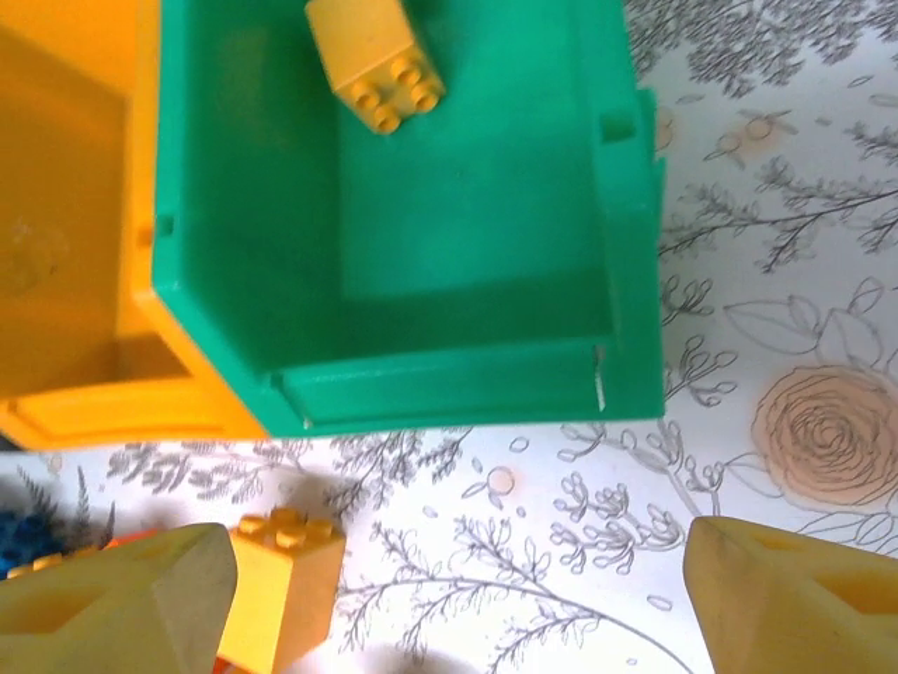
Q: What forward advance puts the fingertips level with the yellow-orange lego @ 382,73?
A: I'd say 13.2 centimetres.
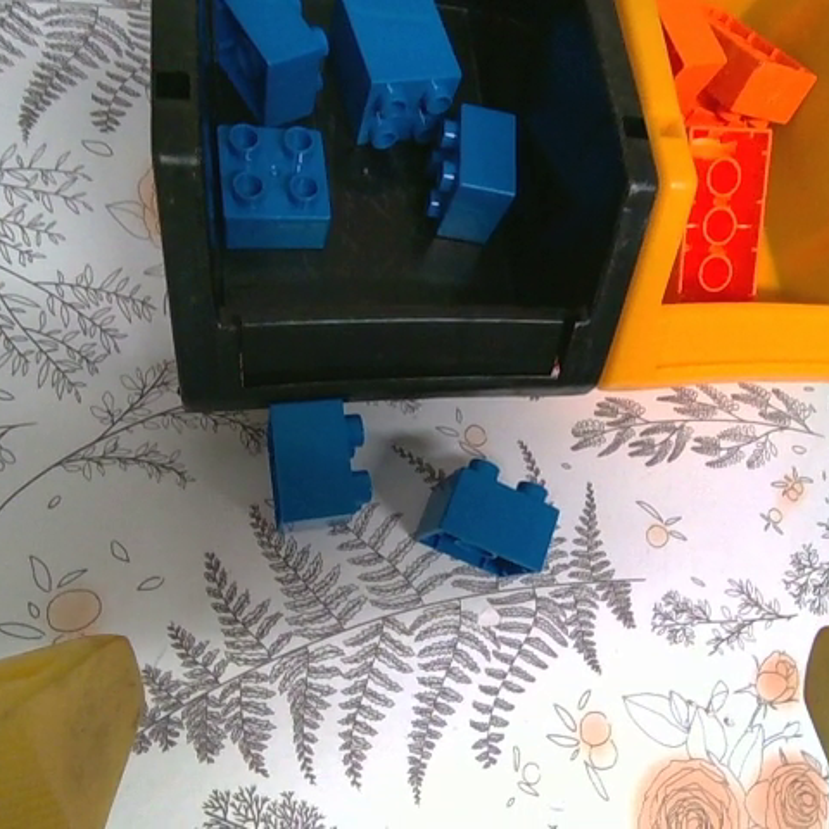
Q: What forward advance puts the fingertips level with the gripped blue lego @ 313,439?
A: I'd say 8.7 centimetres.
